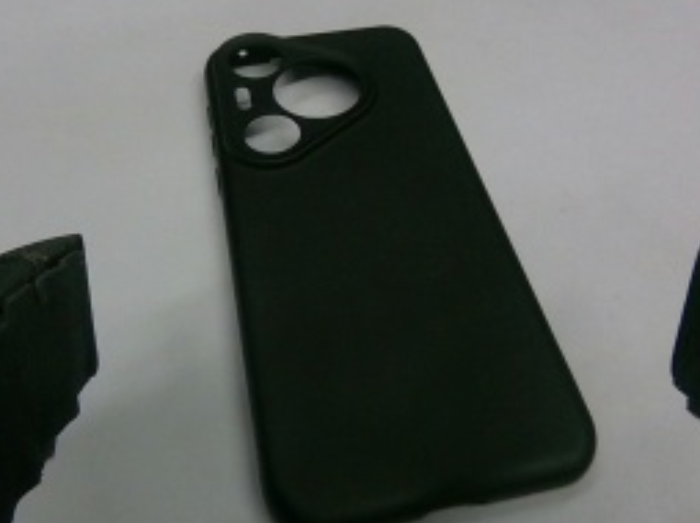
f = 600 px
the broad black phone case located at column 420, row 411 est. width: 7.6 centimeters
